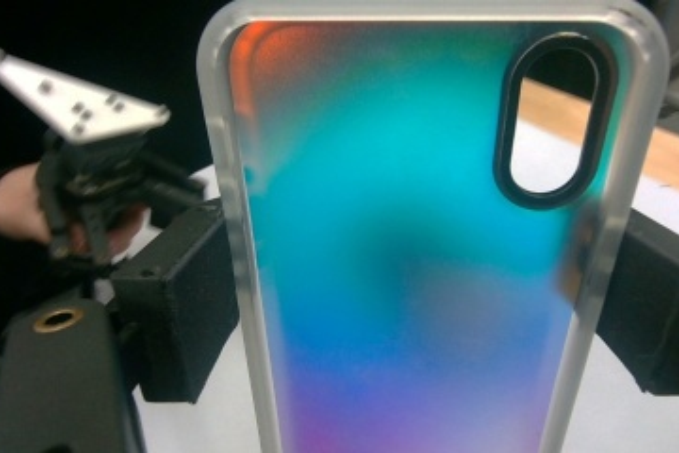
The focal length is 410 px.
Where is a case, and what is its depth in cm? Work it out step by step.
Pixel: (419, 234)
Edges: (227, 226), (625, 226)
Apparent size = 625 − 227 = 398 px
Physical size ≈ 7.6 cm
Distance from the camera = focal length × physical size / apparent size = 410 × 7.6 / 398 = 7.8 cm
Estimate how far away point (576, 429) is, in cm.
24.7
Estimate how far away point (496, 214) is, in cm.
7.7
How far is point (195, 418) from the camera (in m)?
0.303
